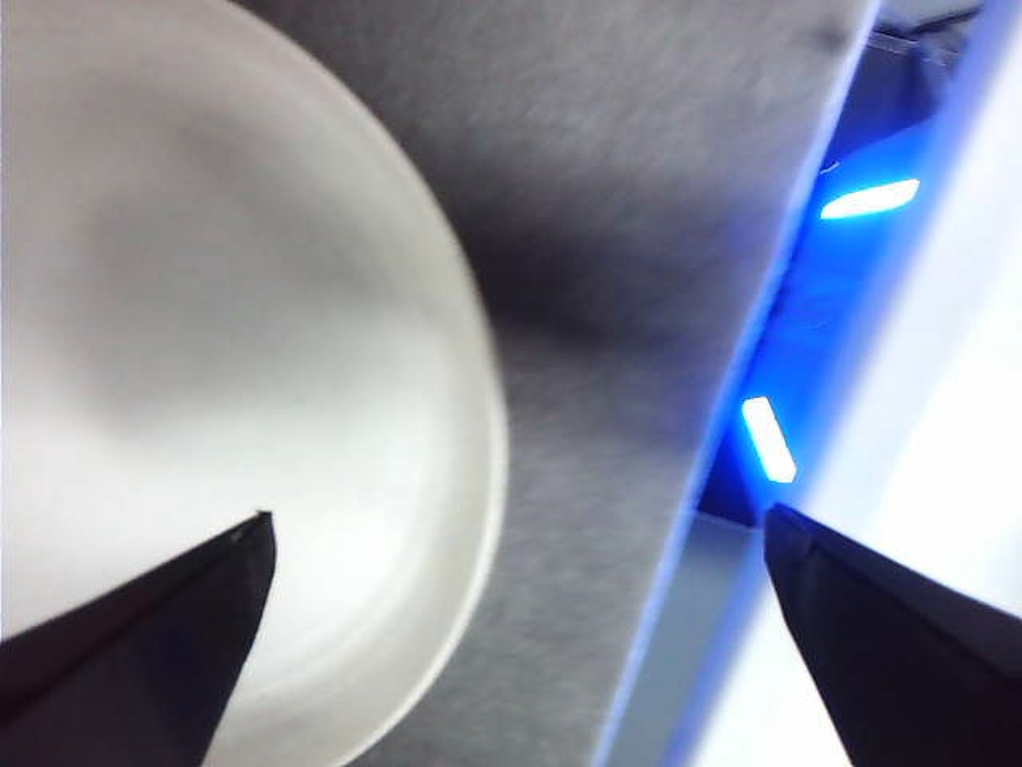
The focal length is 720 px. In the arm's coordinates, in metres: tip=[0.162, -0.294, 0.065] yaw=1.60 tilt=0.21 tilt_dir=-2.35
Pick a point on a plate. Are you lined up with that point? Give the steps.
Plate: pixel (246, 328)
Going straight down, the gripper lands at: (561, 457)
Offset right in the picture ≈ -0.074 m
Offset up in the picture ≈ 0.033 m
Picture right, in the arm's axes = (cos(yaw), sin(yaw)) = (cos(1.60), sin(1.60)) = (-0.029, 1.000)
Picture up, in the arm's axes = (-sin(yaw), cos(yaw)) = (-1.000, -0.029)
Move = offset right * picture right + offset up * picture up = -0.074 * (-0.029, 1.000) + 0.033 * (-1.000, -0.029) = (-0.031, -0.075) m
Target = tip + move = (0.162, -0.294) + (-0.031, -0.075) = (0.131, -0.369) m
Distance to move = sqrt((-0.031)^2 + (-0.075)^2) = 0.081 m
Lined up (within 0.02 m)? 0.081 >= 0.02, so no
